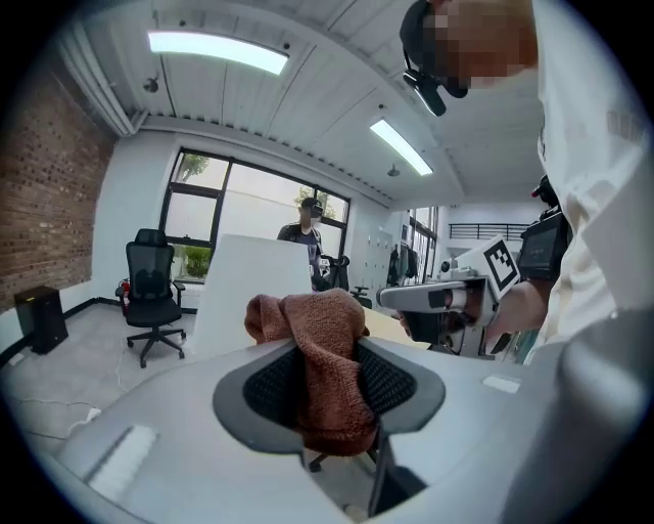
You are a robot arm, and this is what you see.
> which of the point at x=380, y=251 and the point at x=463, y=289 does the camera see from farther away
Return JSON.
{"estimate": "point at x=380, y=251"}
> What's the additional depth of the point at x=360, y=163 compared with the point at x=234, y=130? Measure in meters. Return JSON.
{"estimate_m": 0.81}
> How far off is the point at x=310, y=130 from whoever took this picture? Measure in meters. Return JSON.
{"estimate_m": 1.89}
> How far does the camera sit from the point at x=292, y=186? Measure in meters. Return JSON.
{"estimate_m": 2.89}
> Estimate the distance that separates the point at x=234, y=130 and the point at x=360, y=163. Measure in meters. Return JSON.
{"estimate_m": 2.24}
